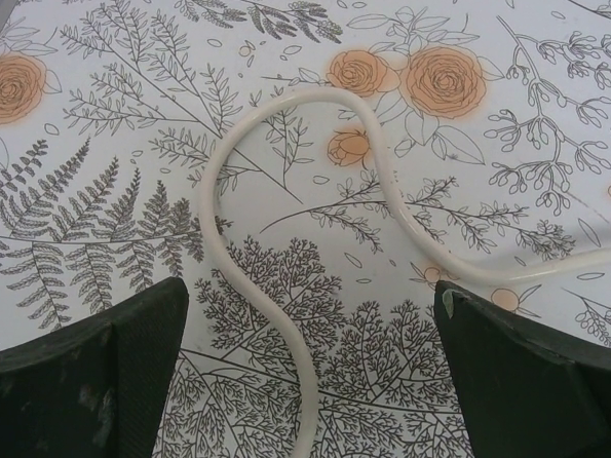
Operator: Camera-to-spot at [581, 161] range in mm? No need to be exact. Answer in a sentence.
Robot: That's 178 mm.
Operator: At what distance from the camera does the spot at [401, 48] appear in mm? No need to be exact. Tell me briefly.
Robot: Roughly 198 mm from the viewpoint.
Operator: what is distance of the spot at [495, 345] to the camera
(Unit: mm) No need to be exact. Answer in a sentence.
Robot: It's about 97 mm away.
